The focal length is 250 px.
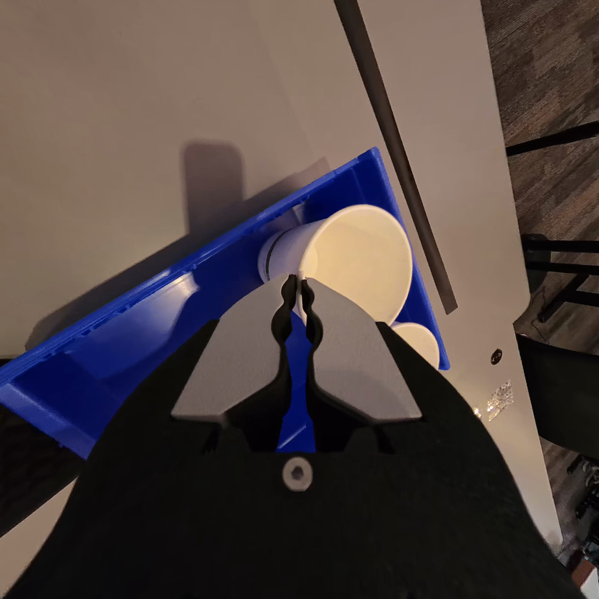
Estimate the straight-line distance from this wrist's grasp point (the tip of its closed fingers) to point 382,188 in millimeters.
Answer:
95

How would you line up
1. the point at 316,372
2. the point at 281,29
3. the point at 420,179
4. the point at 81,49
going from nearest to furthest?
the point at 316,372 → the point at 81,49 → the point at 281,29 → the point at 420,179

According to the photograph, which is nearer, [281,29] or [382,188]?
[382,188]

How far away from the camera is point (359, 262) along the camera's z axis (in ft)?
0.60

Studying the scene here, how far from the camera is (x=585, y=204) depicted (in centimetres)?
170.9

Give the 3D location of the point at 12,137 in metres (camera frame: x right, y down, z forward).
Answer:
(-0.197, -0.111, 0.172)

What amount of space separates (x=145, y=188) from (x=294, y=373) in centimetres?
23.3

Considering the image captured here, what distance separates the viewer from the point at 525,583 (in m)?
0.04

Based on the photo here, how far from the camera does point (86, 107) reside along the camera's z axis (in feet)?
0.60

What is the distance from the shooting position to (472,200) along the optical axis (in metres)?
0.35

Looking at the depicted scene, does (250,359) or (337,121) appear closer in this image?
(250,359)

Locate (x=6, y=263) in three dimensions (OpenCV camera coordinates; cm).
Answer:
(-21.7, -2.6, 18.6)

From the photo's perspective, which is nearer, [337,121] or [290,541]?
[290,541]

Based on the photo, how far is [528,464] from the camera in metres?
0.71

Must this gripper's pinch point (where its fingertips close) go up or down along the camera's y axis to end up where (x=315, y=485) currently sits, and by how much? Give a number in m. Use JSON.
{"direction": "down", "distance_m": 0.045}

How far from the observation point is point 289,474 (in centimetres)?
5.0

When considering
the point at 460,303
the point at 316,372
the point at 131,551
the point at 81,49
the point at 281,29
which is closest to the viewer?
the point at 131,551

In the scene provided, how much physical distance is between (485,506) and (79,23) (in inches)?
12.55

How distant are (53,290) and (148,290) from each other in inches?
4.87

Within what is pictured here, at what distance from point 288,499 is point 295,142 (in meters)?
0.27

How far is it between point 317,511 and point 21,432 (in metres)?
0.28

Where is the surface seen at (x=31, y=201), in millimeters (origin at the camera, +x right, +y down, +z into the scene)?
(-196, -72, 183)

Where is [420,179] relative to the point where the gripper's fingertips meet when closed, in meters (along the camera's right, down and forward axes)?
(0.148, -0.137, 0.164)

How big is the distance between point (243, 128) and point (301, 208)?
0.281 feet

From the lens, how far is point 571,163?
5.071 feet

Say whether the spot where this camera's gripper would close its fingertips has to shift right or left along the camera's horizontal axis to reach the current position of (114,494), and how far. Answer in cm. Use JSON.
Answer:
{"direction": "left", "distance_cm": 3.5}

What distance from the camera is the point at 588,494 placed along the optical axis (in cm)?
320.3
